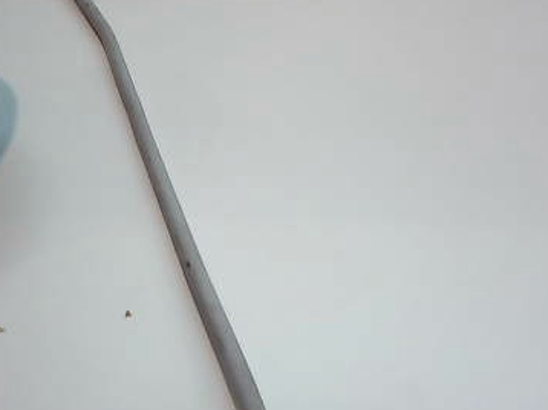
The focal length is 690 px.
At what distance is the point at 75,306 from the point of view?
23.0cm

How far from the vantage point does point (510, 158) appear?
27.0 centimetres

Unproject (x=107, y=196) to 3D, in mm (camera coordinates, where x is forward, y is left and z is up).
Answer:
(267, 65, 3)

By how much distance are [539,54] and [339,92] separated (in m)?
0.091

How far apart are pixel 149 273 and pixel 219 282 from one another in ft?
0.083

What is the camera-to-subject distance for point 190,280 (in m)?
0.234

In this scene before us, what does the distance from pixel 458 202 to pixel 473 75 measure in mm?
80

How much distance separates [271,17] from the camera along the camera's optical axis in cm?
35.5

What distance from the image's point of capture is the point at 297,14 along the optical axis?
0.354 meters

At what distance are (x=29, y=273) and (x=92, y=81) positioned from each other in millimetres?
116

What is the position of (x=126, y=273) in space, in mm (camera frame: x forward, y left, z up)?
(240, 51, -24)

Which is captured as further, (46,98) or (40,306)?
(46,98)

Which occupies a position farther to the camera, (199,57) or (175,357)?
(199,57)

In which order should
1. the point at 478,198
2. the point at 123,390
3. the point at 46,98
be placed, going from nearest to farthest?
the point at 123,390, the point at 478,198, the point at 46,98

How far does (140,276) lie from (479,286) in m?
0.112

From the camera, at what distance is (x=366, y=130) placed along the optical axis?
0.939 feet

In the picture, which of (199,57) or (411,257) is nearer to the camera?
(411,257)

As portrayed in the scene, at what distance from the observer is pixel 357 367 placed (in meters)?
0.209

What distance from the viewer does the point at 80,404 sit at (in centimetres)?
20.4

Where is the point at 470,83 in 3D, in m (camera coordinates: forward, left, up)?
(0.304, -0.084, 0.052)

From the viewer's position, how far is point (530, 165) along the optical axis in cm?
26.6

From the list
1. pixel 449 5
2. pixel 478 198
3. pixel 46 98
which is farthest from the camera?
pixel 449 5
